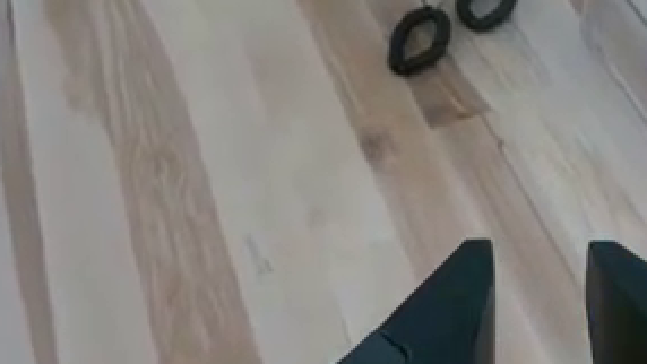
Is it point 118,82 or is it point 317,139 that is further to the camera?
point 118,82

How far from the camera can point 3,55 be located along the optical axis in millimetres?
504

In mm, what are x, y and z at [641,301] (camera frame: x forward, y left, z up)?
(79, -36, -14)

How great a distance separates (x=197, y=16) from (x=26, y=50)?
0.106m

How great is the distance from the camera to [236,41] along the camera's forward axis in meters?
0.491

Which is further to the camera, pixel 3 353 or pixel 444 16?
pixel 444 16

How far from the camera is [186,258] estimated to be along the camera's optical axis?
16.17 inches

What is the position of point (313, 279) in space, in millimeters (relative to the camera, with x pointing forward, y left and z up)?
(395, 4, -50)

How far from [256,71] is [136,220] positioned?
11.7cm

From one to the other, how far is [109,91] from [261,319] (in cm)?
18.3

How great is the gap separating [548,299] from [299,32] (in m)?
0.237

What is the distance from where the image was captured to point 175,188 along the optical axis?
436mm

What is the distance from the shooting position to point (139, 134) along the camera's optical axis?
0.459 metres

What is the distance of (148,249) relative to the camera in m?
0.416

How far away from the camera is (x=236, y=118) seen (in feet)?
1.502

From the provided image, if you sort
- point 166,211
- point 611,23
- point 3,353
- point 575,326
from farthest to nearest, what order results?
point 611,23, point 166,211, point 3,353, point 575,326

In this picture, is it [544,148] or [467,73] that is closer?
[544,148]

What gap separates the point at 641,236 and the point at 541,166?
69 millimetres

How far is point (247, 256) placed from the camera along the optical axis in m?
0.407

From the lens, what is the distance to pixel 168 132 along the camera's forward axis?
1.499 ft

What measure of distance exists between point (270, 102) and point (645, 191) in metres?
0.230

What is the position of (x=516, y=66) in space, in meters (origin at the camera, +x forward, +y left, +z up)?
(0.455, -0.123, 0.074)

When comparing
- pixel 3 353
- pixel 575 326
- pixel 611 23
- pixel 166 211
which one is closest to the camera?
pixel 575 326
